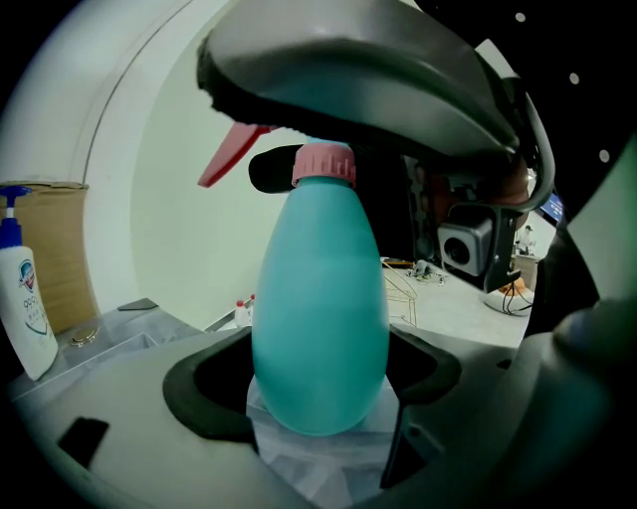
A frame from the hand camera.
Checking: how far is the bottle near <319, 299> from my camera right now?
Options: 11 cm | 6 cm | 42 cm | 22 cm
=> 6 cm
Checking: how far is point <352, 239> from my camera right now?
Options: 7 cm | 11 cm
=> 7 cm
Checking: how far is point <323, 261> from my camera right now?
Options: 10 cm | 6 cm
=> 6 cm
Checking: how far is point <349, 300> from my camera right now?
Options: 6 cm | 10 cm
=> 6 cm
